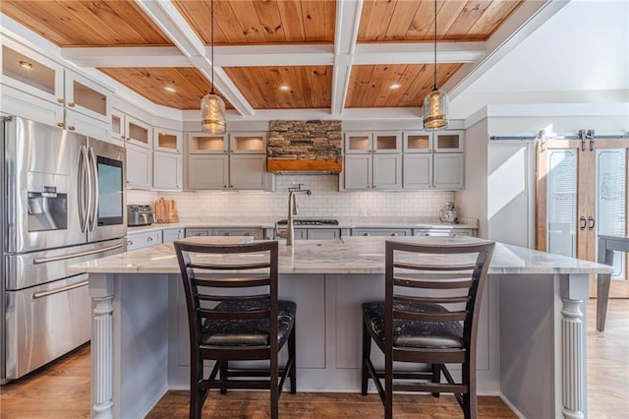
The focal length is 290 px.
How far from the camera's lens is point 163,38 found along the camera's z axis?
2506 millimetres

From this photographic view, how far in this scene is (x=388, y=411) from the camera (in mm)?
1248

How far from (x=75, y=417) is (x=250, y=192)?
3291 mm

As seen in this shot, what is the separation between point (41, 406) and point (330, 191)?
3756 millimetres

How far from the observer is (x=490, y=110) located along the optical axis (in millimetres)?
3498

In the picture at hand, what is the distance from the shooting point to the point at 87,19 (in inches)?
88.4

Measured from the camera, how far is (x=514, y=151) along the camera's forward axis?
3482 mm

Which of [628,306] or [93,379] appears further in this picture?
[628,306]

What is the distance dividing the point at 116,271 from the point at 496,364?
2218 millimetres

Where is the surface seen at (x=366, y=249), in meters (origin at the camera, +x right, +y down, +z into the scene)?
(0.32, 0.25, 1.80)

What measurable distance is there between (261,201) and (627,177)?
4754 mm

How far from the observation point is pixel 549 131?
137 inches

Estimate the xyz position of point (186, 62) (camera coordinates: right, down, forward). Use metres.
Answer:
(-1.20, -1.37, 2.70)

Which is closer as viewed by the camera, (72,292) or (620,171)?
(72,292)

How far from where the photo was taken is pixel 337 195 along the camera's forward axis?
182 inches

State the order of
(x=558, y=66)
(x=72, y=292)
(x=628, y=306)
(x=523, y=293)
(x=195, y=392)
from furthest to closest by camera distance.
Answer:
1. (x=558, y=66)
2. (x=628, y=306)
3. (x=72, y=292)
4. (x=523, y=293)
5. (x=195, y=392)

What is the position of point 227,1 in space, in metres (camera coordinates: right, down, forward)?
(-0.61, -1.46, 2.03)

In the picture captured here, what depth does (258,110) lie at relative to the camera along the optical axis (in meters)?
4.29

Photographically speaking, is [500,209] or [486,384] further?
[500,209]

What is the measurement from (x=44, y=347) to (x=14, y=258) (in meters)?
0.70

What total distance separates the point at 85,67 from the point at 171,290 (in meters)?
2.60

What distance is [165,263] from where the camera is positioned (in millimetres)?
1396

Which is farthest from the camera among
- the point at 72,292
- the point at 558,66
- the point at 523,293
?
the point at 558,66
